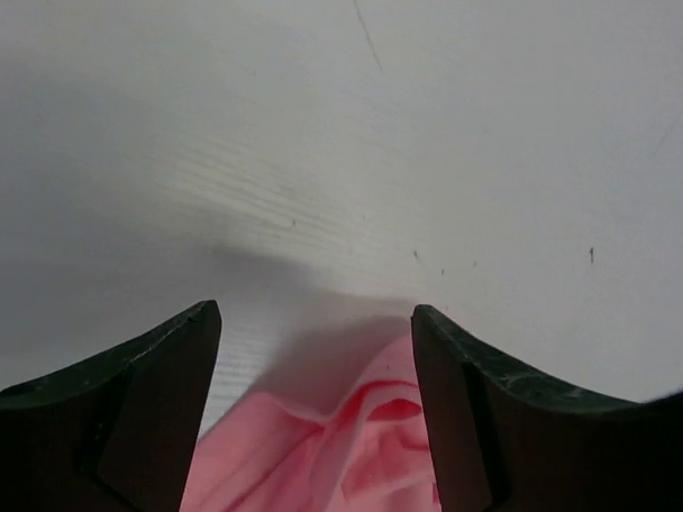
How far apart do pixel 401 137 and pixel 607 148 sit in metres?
0.139

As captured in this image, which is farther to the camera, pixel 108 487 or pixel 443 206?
pixel 443 206

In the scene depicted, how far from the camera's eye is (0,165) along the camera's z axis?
140 mm

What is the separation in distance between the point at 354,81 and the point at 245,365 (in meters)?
0.128

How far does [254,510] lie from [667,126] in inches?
12.61

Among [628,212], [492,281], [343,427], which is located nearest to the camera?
[343,427]

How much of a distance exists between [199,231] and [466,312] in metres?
0.141

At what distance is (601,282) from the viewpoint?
273 mm

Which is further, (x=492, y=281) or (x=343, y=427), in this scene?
(x=492, y=281)

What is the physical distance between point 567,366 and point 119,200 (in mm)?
263

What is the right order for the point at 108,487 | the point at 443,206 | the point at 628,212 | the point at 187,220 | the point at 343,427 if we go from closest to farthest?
the point at 108,487 < the point at 187,220 < the point at 343,427 < the point at 443,206 < the point at 628,212

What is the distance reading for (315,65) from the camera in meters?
0.178

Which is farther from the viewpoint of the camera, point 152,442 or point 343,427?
point 343,427

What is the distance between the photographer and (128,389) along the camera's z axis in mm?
85

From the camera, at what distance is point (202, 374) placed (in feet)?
0.439

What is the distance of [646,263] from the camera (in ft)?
0.948

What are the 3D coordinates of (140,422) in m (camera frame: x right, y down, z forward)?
(-0.042, 0.035, 0.090)

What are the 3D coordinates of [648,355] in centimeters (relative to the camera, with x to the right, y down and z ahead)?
(21.3, 6.9, 30.7)

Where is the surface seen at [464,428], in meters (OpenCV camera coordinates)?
(0.026, 0.036, 0.091)

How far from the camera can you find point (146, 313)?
16.5 cm

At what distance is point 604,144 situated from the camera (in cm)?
25.5

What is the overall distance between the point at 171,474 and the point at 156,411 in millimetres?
21

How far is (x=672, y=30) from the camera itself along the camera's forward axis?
26.4 cm
